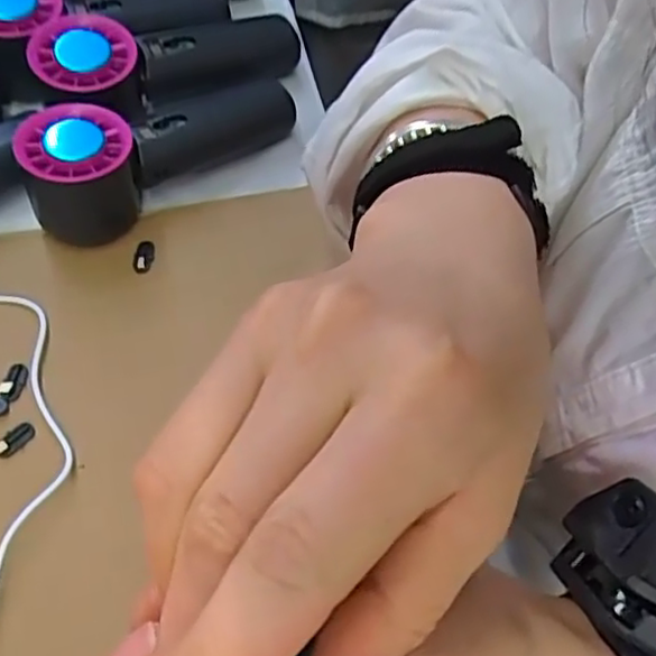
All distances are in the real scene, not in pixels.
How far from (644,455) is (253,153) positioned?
27.3 cm

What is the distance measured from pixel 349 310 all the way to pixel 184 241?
29.3 cm

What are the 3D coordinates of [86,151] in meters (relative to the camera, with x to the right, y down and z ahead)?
(-0.120, -0.088, 0.371)

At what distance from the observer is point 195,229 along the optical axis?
41.8 cm

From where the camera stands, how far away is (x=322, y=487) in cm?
12.3

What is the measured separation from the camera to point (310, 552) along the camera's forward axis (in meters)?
0.117

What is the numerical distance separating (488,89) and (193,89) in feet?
0.745

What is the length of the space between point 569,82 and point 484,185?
10.6 centimetres

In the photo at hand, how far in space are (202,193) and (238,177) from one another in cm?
2.4

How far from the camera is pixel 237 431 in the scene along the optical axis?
0.460 ft

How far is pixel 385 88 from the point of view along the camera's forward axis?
28.2cm

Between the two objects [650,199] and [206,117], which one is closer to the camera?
[650,199]

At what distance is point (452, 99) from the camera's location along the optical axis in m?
0.273

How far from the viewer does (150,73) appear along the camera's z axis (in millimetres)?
428

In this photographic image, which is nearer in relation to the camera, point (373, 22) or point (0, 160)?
point (0, 160)

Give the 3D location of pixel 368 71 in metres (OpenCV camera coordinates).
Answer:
(0.016, -0.100, 0.290)

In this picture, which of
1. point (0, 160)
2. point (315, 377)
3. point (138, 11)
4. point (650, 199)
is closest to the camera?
point (315, 377)

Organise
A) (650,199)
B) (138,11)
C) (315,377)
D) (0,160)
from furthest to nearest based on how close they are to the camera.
1. (138,11)
2. (0,160)
3. (650,199)
4. (315,377)

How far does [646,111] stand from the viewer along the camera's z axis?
0.873 ft

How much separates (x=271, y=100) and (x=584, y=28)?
0.197m

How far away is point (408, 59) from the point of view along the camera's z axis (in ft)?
0.920

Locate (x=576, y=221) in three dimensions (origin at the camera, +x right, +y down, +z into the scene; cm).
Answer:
(10.4, -4.4, 31.0)

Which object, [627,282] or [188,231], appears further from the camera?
[188,231]
